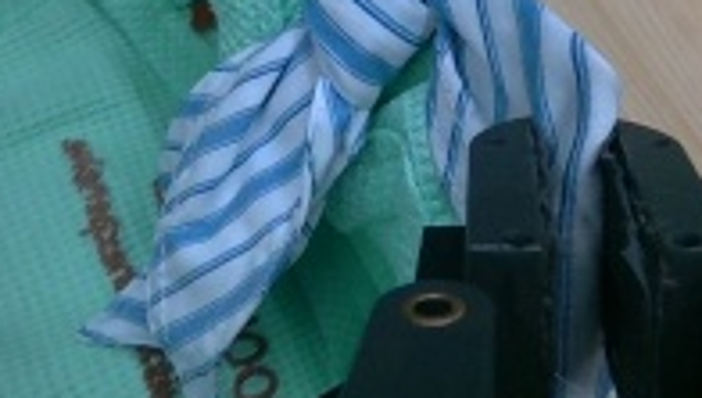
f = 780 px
Input: How much farther than pixel (395, 87) is pixel (34, 66) from the camera? Tell me briefly.
Output: 9.7 cm, approximately.
Input: Checking: how far is pixel (488, 123) from my camera right now? Tell me briefly.
Output: Around 9.6 cm.
Input: What's the camera depth reading for pixel (51, 91)? Tell me briefly.
Output: 20.4 cm or so.
Input: Checking: how far is pixel (69, 302) from my camera right now? Tell me briefly.
Output: About 18.3 cm.
